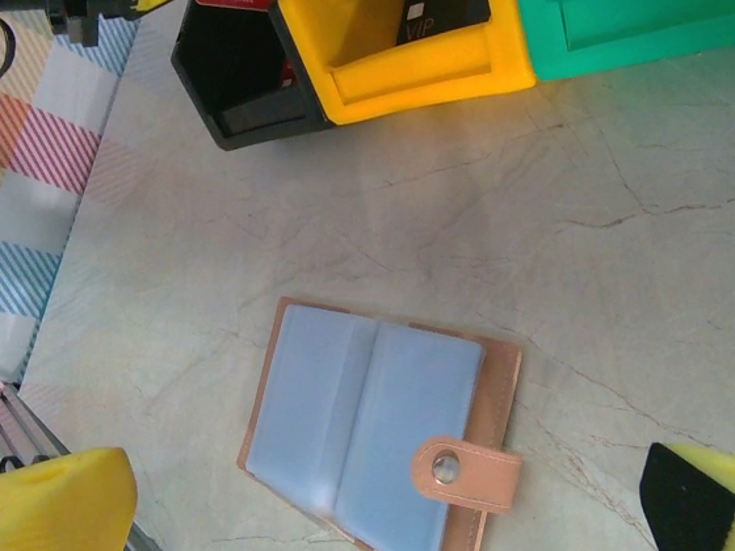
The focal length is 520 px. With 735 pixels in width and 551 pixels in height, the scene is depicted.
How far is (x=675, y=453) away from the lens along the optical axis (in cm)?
8.2

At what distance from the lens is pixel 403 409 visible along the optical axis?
0.226 metres

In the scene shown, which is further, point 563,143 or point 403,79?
point 403,79

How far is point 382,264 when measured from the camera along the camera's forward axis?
0.274 meters

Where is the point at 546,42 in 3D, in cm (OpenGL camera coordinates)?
(6.7, 8.7, -19.0)

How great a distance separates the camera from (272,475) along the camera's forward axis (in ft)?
0.879

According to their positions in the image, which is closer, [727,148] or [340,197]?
[727,148]

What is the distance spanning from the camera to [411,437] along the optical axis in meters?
0.219

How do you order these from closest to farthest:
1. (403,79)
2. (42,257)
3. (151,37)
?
(403,79) < (151,37) < (42,257)

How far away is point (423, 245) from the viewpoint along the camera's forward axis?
0.258 meters

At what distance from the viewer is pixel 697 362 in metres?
0.166

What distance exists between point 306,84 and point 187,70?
11.1 cm

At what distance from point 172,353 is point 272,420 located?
15.7 cm

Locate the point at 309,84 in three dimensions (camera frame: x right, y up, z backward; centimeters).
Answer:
(-3.1, 10.3, -27.8)

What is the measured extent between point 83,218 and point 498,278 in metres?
0.581

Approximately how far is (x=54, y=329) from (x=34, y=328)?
0.369 ft

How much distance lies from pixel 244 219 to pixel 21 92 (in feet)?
1.563

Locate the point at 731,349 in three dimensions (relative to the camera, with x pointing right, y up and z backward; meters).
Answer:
(0.116, -0.024, -0.160)

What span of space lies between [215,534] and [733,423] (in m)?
0.278

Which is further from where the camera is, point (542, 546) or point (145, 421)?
point (145, 421)

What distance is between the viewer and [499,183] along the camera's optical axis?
237mm

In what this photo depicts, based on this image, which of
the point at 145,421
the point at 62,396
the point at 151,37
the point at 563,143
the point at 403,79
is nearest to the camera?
the point at 563,143

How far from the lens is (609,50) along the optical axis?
0.179m
